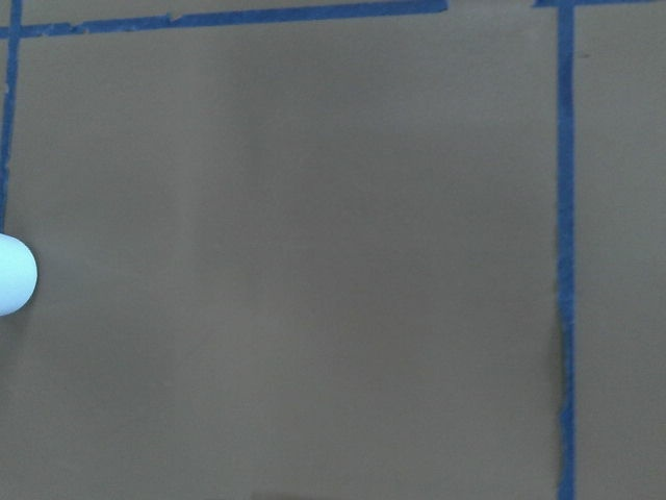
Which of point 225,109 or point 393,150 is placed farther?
point 225,109

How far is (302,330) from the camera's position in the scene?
31.5cm

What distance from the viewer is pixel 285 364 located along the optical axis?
0.316 m

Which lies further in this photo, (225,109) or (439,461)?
(225,109)

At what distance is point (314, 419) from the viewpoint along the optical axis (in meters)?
0.311

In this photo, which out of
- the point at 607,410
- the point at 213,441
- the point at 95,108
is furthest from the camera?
the point at 95,108

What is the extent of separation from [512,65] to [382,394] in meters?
0.223

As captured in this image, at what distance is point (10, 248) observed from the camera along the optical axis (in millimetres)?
328

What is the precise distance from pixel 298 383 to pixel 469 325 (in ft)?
0.380

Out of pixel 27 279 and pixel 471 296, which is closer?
pixel 471 296

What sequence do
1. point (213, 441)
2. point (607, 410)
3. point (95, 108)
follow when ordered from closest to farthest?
1. point (607, 410)
2. point (213, 441)
3. point (95, 108)

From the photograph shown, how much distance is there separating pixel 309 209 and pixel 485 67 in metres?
0.144

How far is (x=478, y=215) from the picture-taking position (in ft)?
0.984

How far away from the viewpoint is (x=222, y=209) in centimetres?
32.9

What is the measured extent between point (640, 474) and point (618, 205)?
15.6 cm

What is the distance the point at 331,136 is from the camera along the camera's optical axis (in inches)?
12.56

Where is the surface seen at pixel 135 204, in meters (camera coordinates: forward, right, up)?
(0.340, -0.140, 0.031)

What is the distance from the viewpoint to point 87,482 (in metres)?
0.333

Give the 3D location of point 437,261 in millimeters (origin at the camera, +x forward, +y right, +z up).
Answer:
(303, 65, -9)

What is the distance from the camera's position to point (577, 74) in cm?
29.5

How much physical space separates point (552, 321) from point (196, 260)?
0.761 feet

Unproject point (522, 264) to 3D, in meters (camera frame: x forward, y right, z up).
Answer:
(0.294, 0.115, -0.010)

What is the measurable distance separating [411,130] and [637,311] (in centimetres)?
17.3
